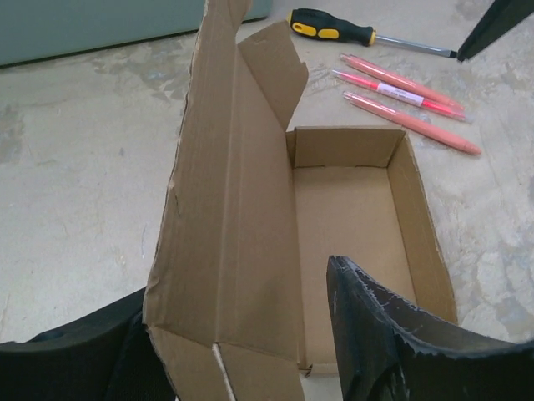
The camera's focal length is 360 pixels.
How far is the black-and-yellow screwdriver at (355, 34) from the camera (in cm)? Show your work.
Physical span ≈ 19.6 cm
Edge pixels: (287, 17), (450, 58)
Span in pixels = √((450 - 287)² + (58 - 17)²) = 168 px
Depth = focal length · physical span / span in pixels = 360 · 19.6 / 168 = 42.0 cm
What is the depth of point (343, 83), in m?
0.39
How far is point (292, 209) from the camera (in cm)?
29.2
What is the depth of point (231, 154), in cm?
15.7
